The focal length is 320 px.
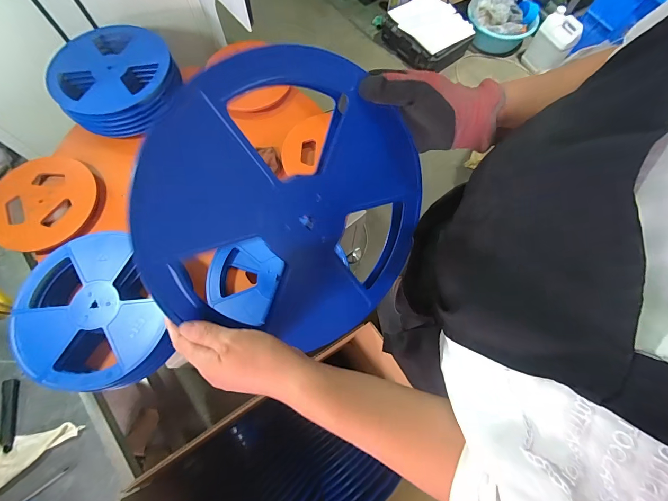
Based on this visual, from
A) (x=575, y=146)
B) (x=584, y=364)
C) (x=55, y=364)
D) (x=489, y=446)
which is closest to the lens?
(x=584, y=364)

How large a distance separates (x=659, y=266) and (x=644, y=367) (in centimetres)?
5.3

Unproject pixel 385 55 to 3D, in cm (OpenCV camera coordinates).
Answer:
(27.7, -103.7, 169.6)

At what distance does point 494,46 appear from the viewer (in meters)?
1.688

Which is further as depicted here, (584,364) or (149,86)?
(149,86)

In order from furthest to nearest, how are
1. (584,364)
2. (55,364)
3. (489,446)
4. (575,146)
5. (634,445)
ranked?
(55,364)
(489,446)
(575,146)
(584,364)
(634,445)

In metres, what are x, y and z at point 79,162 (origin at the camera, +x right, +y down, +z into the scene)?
(-0.702, -0.241, 0.879)

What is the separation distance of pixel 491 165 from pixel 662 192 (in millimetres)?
122

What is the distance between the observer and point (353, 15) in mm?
1794

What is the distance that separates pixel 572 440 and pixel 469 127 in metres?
0.278

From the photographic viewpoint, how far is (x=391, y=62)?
1.701 m

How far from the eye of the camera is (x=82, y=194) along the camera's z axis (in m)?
0.854

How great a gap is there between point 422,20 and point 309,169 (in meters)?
1.305

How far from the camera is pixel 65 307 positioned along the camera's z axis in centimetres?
65.9

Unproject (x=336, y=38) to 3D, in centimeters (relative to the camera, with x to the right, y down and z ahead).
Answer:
(1.2, -115.1, 173.6)

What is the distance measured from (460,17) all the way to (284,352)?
200.9cm

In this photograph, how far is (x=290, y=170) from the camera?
886 millimetres

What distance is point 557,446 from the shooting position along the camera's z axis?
0.181 metres

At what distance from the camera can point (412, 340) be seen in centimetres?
43.2

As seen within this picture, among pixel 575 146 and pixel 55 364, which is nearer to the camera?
pixel 575 146

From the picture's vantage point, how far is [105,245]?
27.35 inches

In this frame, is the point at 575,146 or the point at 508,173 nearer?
the point at 575,146

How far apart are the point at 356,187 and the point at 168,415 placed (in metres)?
1.071
